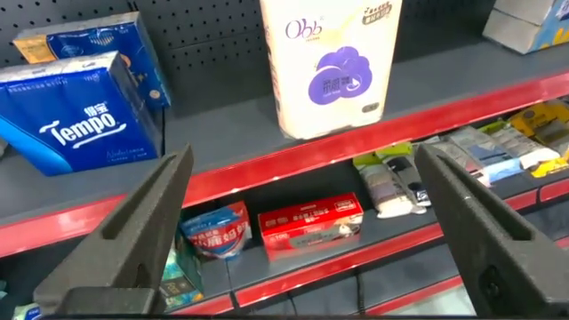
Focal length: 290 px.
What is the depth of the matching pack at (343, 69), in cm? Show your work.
True size ≈ 15.3 cm
Opposite edges: (270, 69), (389, 69)
Size in pixels = 389 − 270 = 119 px
Distance = focal length × true size / size in pixels = 290 × 15.3 / 119 = 37.3 cm
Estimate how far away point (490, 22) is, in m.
0.550
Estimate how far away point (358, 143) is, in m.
0.429
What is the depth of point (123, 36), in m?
0.418
